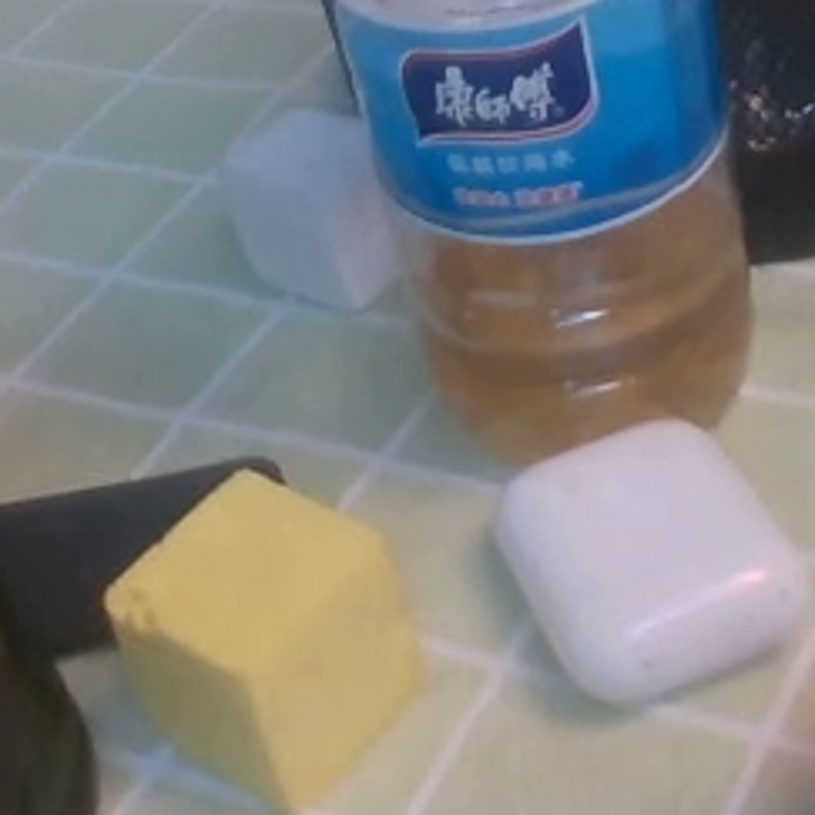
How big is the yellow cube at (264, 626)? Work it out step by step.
Physical size ≈ 5.5 cm
Opposite edges: (172, 534), (374, 736)
Size in the image = sqrt((374 - 172)^2 + (736 - 534)^2) = 286 px
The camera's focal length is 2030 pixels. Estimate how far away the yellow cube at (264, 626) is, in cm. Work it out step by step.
Depth = focal length * physical size / size in the image = 2030 * 5.5 / 286 = 39.0 cm
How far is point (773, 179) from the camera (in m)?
0.503
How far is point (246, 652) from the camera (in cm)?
36.4
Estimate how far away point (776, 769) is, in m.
0.377
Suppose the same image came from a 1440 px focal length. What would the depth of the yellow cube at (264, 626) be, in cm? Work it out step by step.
Depth = focal length * physical size / size in the image = 1440 * 5.5 / 286 = 27.7 cm
